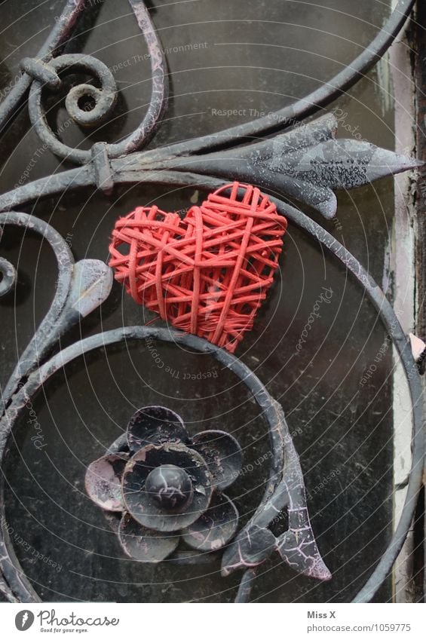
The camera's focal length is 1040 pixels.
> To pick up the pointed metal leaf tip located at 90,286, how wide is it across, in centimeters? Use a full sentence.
The breadth of the pointed metal leaf tip located at 90,286 is about 2.4 cm.
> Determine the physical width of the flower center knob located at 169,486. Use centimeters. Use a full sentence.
A grasp on the flower center knob located at 169,486 requires a jaw opening of about 2.7 cm.
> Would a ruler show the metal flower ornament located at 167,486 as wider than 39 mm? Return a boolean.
true
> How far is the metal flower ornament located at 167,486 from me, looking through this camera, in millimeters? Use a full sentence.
The camera is separated from the metal flower ornament located at 167,486 by 583 mm.
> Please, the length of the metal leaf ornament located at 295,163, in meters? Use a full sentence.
Physically, the metal leaf ornament located at 295,163 is about 0.163 m in length.
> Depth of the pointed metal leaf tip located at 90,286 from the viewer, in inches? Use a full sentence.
The camera is separated from the pointed metal leaf tip located at 90,286 by 24.2 in.
